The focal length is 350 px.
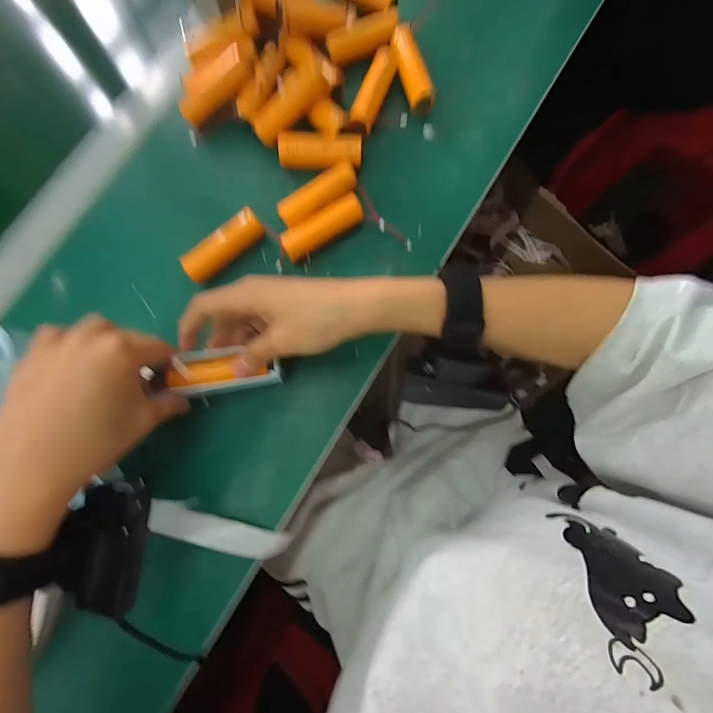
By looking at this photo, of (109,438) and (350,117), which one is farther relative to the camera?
(350,117)

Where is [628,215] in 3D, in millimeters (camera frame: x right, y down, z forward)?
(839, -436, 1095)

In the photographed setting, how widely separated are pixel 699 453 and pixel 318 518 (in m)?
0.363

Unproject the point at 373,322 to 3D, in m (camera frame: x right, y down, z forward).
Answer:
(0.010, -0.021, 0.218)

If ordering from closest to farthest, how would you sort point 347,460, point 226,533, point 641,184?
point 226,533 → point 347,460 → point 641,184

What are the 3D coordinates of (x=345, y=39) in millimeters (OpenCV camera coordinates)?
(-10, -283, 317)

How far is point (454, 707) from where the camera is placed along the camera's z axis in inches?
6.75

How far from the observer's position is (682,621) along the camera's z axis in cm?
12.3

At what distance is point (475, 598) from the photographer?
7.46 inches

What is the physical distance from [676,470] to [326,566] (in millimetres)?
351

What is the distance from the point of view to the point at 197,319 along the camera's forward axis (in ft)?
0.803

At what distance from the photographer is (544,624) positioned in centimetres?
16.2

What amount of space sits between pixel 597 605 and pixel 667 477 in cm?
8.1

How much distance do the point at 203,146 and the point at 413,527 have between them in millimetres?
419

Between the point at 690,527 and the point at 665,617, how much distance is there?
0.172 ft

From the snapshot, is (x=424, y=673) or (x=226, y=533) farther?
(x=226, y=533)

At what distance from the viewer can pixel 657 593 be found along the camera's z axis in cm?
13.5

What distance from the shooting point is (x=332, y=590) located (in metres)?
0.394

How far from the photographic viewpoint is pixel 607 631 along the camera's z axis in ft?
0.457

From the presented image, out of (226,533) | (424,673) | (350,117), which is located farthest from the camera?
(350,117)

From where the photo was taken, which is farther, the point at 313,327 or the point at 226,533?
the point at 226,533

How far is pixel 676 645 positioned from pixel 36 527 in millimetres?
263

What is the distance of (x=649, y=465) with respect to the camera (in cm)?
19.1
